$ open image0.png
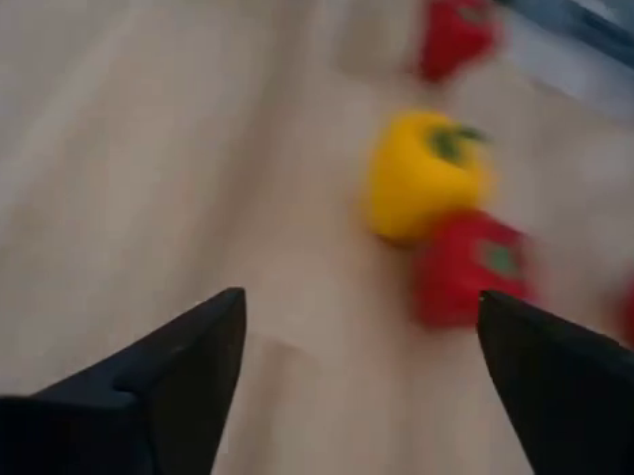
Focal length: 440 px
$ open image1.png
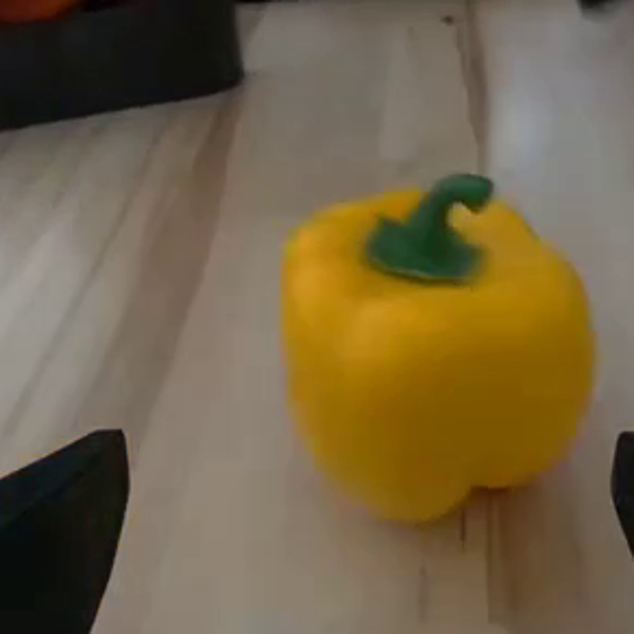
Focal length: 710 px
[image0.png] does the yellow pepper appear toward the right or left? right
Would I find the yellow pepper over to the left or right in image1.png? right
